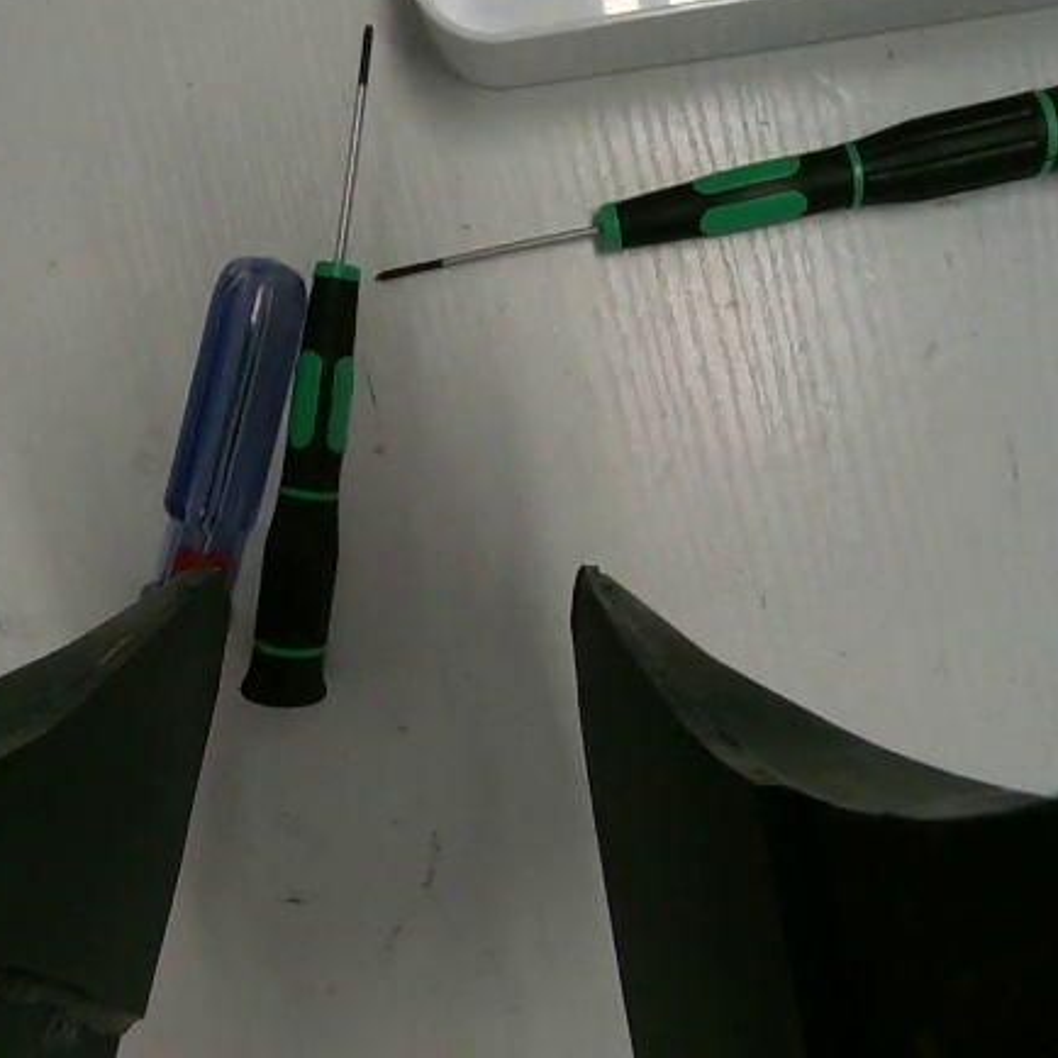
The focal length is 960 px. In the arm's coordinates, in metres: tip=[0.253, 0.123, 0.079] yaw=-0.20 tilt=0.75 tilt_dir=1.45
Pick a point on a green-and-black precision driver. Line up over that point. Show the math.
Green-and-black precision driver: pixel (1034, 132)
Where the gripper would land: (433, 519)
Error right in the picture ≈ 0.116 m
Error up in the picture ≈ 0.080 m
Picture right, in the arm's axes = (cos(yaw), sin(yaw)) = (cos(-0.20), sin(-0.20)) = (0.980, -0.199)
Picture up, in the arm's axes = (-sin(yaw), cos(yaw)) = (0.199, 0.980)
Move = error right × picture right + error up × picture up = 0.116 × (0.980, -0.199) + 0.080 × (0.199, 0.980) = (0.130, 0.055) m
New position = tip + move = (0.253, 0.123) + (0.130, 0.055) = (0.383, 0.178) m
Distance to move = √(0.130² + 0.055²) = 0.141 m
Lined up already (within 0.02 m)? 0.141 ≥ 0.02, so no
